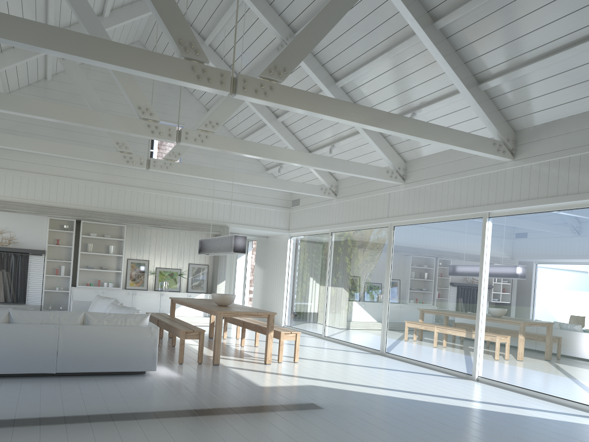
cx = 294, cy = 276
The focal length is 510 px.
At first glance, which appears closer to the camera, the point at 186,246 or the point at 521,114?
the point at 521,114

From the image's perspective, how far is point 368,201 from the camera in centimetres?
991

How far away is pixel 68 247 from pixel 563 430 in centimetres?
978

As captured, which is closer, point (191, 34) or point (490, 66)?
point (191, 34)

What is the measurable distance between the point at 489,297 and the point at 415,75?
3312 millimetres

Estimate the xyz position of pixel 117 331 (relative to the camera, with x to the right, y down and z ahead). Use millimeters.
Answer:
(-2040, 635, 5849)

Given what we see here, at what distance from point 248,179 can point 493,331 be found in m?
5.49

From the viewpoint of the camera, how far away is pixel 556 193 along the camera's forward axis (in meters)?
6.26

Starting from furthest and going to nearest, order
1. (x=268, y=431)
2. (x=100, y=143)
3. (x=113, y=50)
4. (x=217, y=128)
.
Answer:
1. (x=100, y=143)
2. (x=217, y=128)
3. (x=113, y=50)
4. (x=268, y=431)

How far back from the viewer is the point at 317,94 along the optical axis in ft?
18.1

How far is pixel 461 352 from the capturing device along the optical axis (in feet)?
24.7

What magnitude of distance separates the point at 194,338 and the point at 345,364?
2.44 metres

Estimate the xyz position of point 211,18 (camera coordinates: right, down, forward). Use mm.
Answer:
(-1469, -4567, 8961)

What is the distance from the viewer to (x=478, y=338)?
7240mm

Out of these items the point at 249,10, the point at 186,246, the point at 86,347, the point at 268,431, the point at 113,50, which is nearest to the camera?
the point at 268,431

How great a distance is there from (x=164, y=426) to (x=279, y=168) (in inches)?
342

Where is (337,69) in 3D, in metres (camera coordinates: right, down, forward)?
(0.69, -3.28, 8.04)

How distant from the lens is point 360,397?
224 inches

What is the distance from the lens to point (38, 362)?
18.0 ft

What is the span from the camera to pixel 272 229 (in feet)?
42.1

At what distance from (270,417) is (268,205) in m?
8.76

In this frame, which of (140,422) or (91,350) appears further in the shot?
(91,350)

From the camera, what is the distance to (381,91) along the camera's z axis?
25.7 feet
